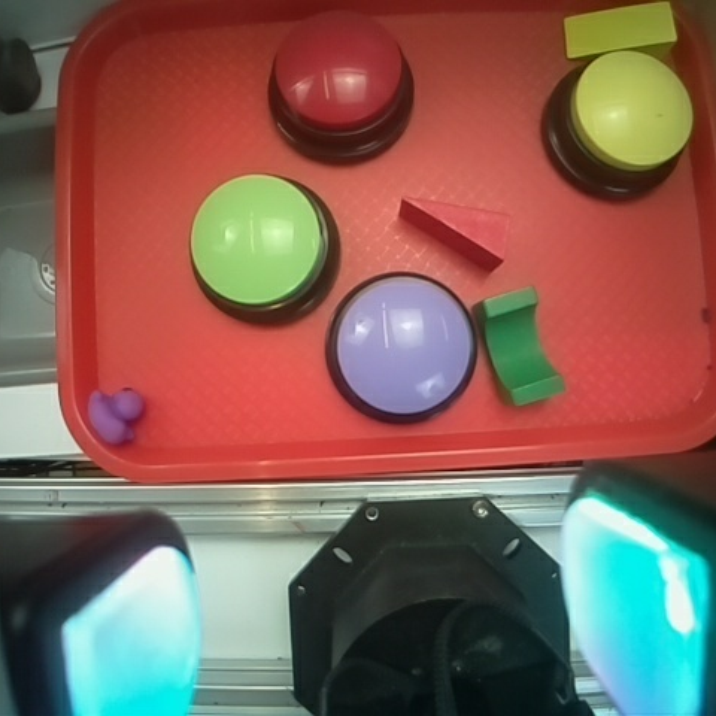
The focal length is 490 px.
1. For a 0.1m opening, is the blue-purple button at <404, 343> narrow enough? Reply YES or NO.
YES
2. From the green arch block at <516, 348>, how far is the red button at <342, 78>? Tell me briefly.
Approximately 0.18m.
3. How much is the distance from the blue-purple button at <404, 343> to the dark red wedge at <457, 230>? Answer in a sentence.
My estimate is 0.07m.
